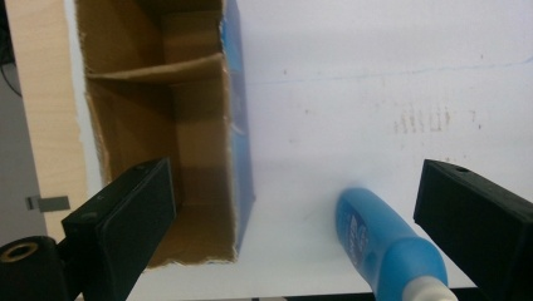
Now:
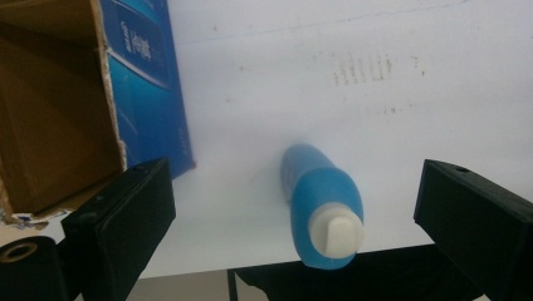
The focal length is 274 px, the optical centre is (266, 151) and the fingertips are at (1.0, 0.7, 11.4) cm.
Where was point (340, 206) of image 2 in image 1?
[436, 283]
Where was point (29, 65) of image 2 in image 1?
[134, 116]
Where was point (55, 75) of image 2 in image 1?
[149, 119]
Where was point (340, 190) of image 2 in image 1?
[430, 263]
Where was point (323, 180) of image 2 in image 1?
[413, 252]
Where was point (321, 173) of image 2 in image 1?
[409, 243]
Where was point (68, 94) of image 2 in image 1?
[155, 134]
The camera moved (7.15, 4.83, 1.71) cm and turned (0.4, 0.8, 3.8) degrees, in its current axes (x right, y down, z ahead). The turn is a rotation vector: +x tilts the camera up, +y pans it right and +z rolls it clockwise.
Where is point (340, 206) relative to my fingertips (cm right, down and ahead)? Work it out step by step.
Same point in image 1: (436, 283)
Lens distortion: small
Without the rotation = (436, 283) rotated by (-0.4, -0.8, -3.8) degrees = (440, 273)
Shift in x = 440 - 340 = 100 px
Pixels from centre = 440 - 266 = 174 px
Depth = (focal length * move right - pixels from centre * move ahead) / shift = (274 * 7.15 - 174 * 1.71) / 100 = (1959.1 - 297.54) / 100 = 1661.56 / 100 = 16.6 cm
Right of the camera = (x - centre x) * depth / focal length = (340 - 266) * 16.6 / 274 = 4.5 cm
Down from the camera = (y - centre y) * depth / focal length = (206 - 151) * 16.6 / 274 = 3.3 cm
Offset = (right, down, depth) - fingertips = (4.5, 3.3, 16.6) - (1.0, 0.7, 11.4) = (3.5, 2.6, 5.2) cm
Between the fingers? no
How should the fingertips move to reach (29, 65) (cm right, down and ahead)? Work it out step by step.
Same point in image 1: (134, 116)
Lens distortion: small
Without the rotation = (134, 116) rotated by (-0.4, -0.8, -3.8) degrees = (127, 127)
Shift in x = 127 - 29 = 98 px
Pixels from centre = 127 - 266 = -139 px
Depth = (focal length * move right - pixels from centre * move ahead) / shift = (274 * 7.15 - (-139) * 1.71) / 98 = (1959.1 - (-237.69)) / 98 = 2196.79 / 98 = 22.4 cm
Right of the camera: about -19.6 cm
Down from the camera: about -7.1 cm
Offset = (right, down, depth) - fingertips = (-19.6, -7.1, 22.4) - (1.0, 0.7, 11.4) = (-20.6, -7.8, 11.0) cm
Between the fingers? no
